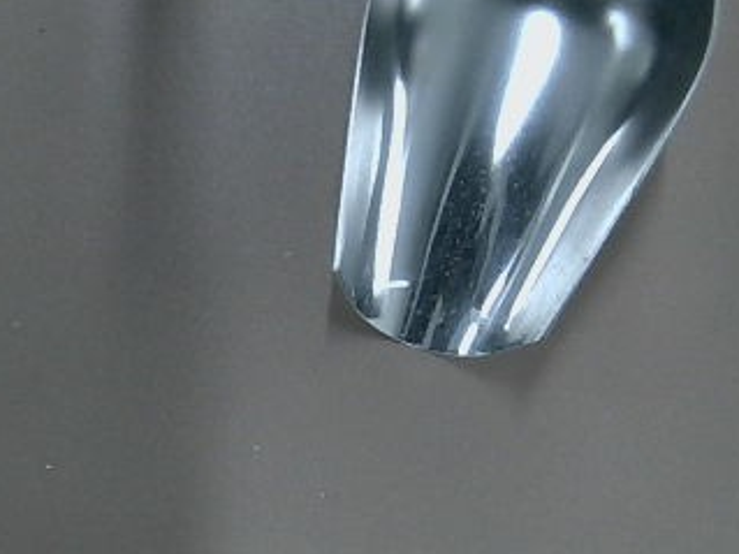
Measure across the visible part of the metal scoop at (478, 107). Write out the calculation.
Actual size ≈ 9.1 cm
Opposite edges: (355, 88), (666, 137)
Size in pixels = √((666 − 355)² + (137 − 88)²) = 315 px
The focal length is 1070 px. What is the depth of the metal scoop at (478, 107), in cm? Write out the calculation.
Depth = focal length × actual size ÷ size in pixels = 1070 × 9.1 ÷ 315 = 30.9 cm
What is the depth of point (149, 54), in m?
0.352
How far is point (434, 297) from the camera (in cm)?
33.1
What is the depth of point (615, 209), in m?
0.316
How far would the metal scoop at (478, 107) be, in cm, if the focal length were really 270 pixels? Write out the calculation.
Depth = focal length × actual size ÷ size in pixels = 270 × 9.1 ÷ 315 = 7.8 cm
